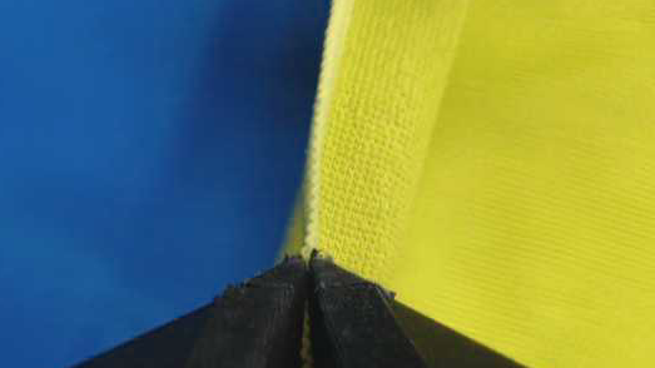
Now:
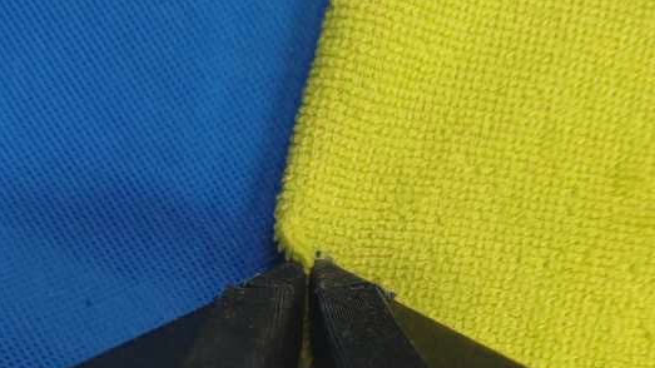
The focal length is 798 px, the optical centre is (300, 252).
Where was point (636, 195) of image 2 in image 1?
out of view
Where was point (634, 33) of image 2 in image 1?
out of view
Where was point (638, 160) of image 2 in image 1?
out of view
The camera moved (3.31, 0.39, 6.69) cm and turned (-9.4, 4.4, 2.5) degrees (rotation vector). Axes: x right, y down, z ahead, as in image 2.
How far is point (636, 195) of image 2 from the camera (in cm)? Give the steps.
In image 1: out of view, so can't triangulate
Estimated depth ≈ 17.1 cm
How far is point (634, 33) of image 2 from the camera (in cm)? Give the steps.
In image 1: out of view, so can't triangulate
Estimated depth ≈ 17.4 cm
